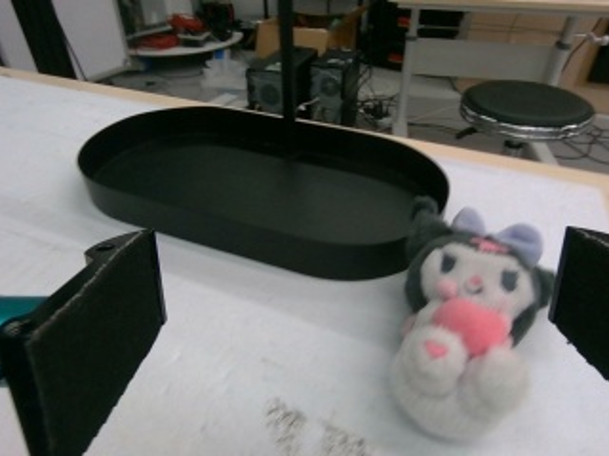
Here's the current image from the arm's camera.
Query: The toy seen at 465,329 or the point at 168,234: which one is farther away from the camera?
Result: the point at 168,234
